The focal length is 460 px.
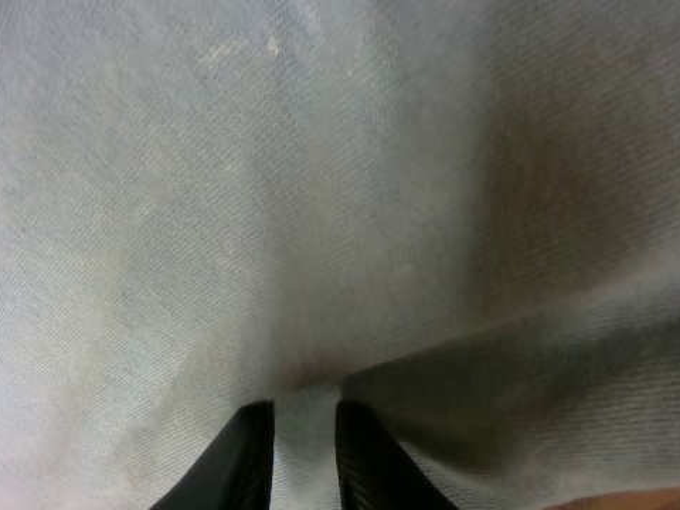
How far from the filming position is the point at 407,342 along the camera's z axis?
0.081 metres

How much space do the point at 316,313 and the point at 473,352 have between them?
0.028 m

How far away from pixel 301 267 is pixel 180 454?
0.227 ft

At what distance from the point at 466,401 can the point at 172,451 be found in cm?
7.7

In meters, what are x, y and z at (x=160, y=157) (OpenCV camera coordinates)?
(-0.031, -0.017, 0.077)

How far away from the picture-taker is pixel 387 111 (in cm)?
6.5

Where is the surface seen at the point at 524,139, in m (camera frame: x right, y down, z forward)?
(0.024, -0.015, 0.062)

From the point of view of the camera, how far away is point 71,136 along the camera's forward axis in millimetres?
80

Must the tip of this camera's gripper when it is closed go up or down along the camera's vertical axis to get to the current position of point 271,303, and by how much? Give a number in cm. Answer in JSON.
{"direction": "up", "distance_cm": 2.5}

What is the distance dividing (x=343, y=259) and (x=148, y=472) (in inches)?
3.64

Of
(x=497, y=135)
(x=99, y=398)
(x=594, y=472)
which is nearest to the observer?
(x=497, y=135)

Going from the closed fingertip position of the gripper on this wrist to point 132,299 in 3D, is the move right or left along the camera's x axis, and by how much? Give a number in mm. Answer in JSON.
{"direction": "left", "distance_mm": 37}

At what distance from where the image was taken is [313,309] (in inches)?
3.29

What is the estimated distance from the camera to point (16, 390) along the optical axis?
0.407 ft

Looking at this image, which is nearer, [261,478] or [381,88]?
[381,88]

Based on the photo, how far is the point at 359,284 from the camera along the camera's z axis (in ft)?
0.258

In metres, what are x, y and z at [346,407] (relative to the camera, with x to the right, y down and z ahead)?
(0.001, 0.028, 0.085)

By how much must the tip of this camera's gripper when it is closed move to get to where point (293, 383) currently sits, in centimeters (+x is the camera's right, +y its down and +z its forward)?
(-0.2, -0.8, -0.1)

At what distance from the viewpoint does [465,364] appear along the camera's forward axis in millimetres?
80

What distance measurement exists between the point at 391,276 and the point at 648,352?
0.127 feet

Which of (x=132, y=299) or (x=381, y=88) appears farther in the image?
(x=132, y=299)

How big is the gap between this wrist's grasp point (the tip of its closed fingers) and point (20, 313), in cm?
7.6

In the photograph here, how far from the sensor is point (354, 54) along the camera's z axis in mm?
62

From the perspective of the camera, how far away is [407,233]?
0.072 metres

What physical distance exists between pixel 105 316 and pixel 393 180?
0.072m

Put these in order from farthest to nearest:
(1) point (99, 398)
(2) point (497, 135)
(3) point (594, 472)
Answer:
(1) point (99, 398), (3) point (594, 472), (2) point (497, 135)

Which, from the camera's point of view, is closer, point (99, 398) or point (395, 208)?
point (395, 208)
